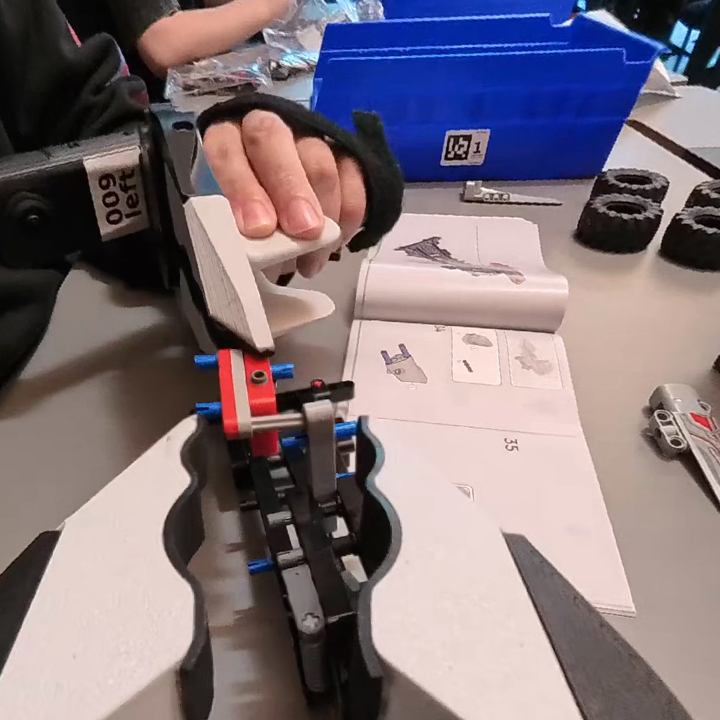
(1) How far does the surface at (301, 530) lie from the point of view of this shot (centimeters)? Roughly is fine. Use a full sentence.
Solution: From the viewpoint of this photo, the surface at (301, 530) is 15cm away.
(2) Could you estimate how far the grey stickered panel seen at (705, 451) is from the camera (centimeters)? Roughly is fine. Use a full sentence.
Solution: Measured from the camera, the grey stickered panel seen at (705, 451) is 27cm away.
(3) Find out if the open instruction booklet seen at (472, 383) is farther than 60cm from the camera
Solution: no
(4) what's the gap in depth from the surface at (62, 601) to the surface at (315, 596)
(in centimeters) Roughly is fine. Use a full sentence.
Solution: From the viewpoint, the surface at (315, 596) is farther than the surface at (62, 601) by approximately 7cm.
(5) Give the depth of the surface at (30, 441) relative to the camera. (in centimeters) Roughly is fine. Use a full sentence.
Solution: The surface at (30, 441) lies at roughly 26cm from the camera.
